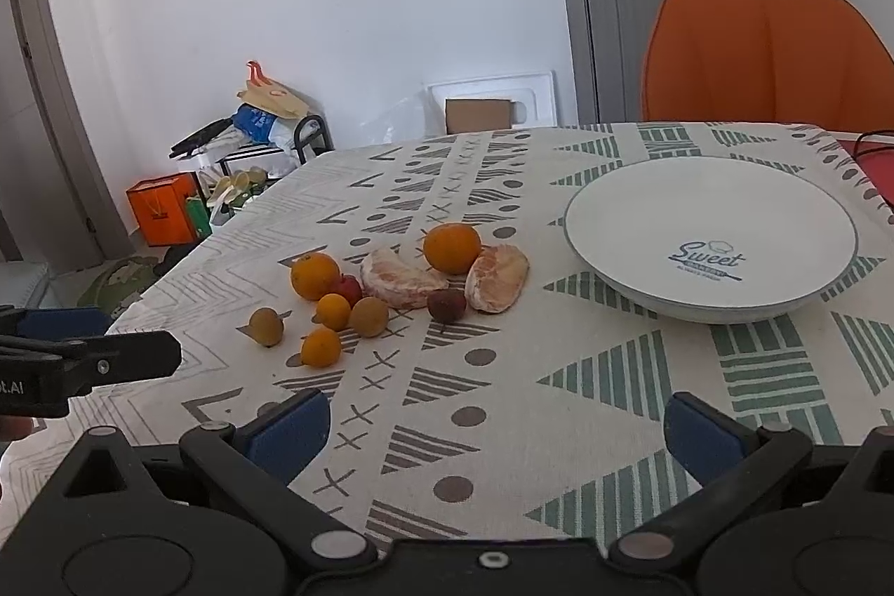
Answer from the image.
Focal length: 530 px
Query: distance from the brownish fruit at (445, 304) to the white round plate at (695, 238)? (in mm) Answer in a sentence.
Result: The direct distance between the brownish fruit at (445, 304) and the white round plate at (695, 238) works out to 188mm.
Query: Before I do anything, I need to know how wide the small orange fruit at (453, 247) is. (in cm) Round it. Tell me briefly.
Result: The small orange fruit at (453, 247) is approximately 4cm in width.
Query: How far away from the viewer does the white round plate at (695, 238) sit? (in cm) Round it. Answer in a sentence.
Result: The distance between the lens and the white round plate at (695, 238) is 37cm.
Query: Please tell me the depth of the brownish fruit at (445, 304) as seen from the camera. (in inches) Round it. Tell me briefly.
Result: The brownish fruit at (445, 304) is at a depth of 13in.
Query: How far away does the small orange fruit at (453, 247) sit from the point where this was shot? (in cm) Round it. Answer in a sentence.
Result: In this image, the depth of the small orange fruit at (453, 247) is roughly 37cm.
